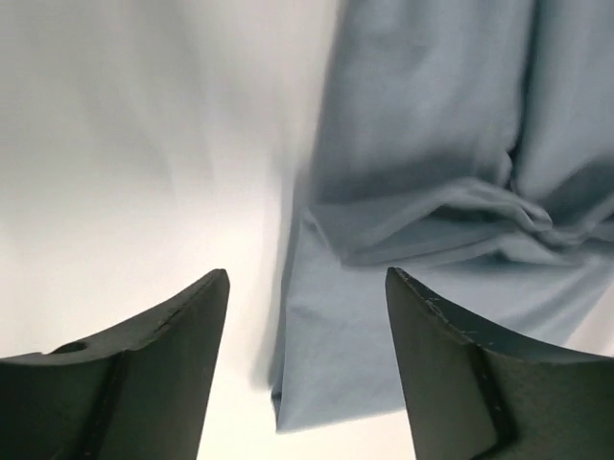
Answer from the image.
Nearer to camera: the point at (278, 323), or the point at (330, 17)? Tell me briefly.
The point at (330, 17) is closest.

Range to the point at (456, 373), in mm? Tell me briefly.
Close to 78 millimetres.

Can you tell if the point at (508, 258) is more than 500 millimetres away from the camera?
No

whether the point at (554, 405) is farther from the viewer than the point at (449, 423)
No

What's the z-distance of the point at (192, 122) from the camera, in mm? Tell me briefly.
Maybe 161 millimetres.

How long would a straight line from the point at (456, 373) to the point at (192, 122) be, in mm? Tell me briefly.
approx 139 millimetres

